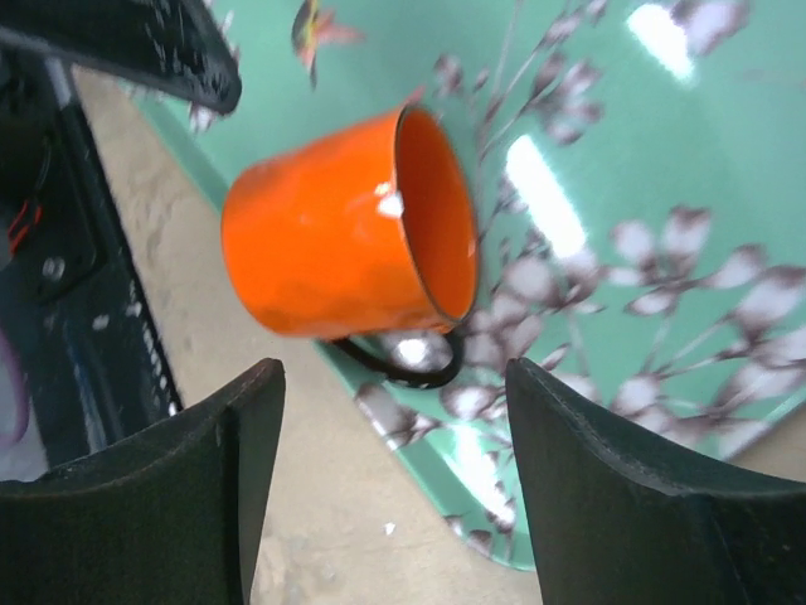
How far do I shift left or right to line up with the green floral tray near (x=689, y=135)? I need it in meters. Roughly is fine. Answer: For the green floral tray near (x=689, y=135): 0.13 m right.
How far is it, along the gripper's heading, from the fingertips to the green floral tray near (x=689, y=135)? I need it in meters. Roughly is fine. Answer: It's 0.12 m.
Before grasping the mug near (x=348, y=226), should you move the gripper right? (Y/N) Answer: N.
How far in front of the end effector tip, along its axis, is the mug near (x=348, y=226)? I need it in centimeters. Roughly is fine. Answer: Approximately 6 cm.
